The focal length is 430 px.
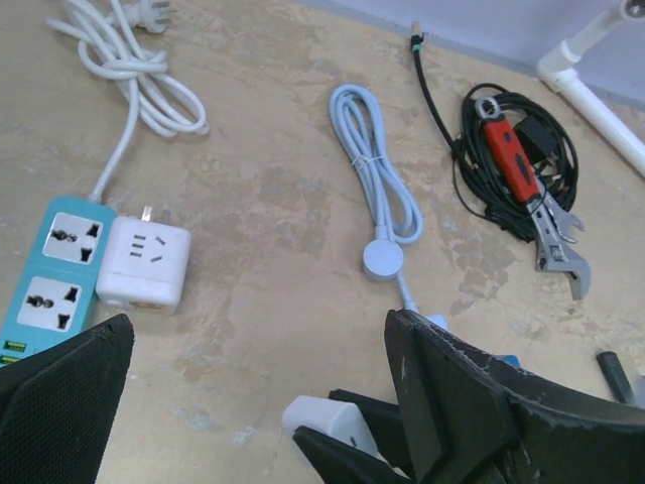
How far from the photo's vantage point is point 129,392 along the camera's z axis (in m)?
0.31

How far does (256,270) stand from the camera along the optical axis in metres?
0.38

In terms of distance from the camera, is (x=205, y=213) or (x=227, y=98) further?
(x=227, y=98)

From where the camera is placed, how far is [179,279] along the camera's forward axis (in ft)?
0.98

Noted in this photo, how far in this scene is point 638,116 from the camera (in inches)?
26.58

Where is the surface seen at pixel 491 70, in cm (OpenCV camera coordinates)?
(21.9, -22.4, 58.1)

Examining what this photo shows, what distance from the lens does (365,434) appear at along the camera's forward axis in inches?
9.61

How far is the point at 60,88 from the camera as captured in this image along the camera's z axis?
0.36 m

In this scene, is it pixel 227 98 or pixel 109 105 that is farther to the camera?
pixel 227 98

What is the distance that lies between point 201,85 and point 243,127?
58mm

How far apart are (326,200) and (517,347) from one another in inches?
9.92

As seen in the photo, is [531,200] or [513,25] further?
[513,25]

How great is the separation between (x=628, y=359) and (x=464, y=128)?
32.5 centimetres

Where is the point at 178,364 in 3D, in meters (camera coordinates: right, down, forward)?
(-0.114, 0.097, 0.333)

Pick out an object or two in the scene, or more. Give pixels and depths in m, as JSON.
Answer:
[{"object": "teal power strip", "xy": [51, 287], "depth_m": 0.286}]

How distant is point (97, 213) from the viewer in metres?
0.31

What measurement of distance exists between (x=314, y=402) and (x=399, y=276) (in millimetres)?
194

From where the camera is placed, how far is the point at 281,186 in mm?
414
